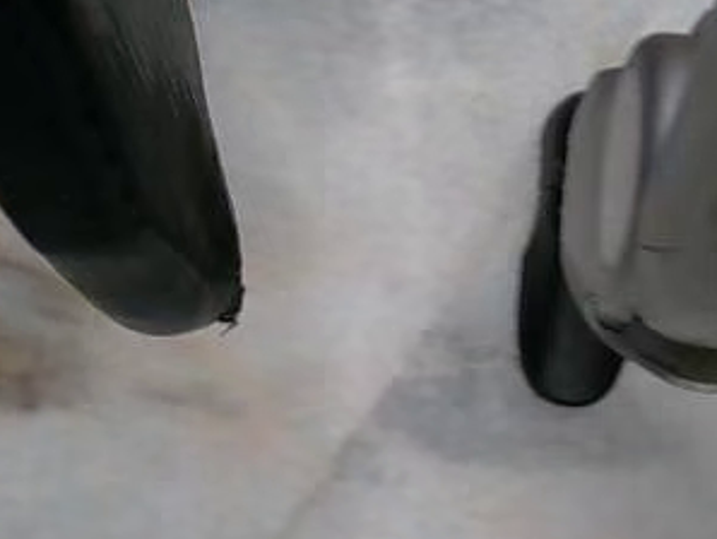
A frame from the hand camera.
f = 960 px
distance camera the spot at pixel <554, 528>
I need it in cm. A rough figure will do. Estimated at 57 cm.
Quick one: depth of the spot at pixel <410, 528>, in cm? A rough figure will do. Around 59 cm.
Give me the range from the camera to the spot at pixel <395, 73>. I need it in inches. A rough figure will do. 25 in.
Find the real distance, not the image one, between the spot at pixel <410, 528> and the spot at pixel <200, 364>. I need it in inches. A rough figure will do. I'd say 7 in.
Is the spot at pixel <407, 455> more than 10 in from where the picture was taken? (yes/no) Yes
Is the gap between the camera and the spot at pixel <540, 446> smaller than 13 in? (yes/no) No
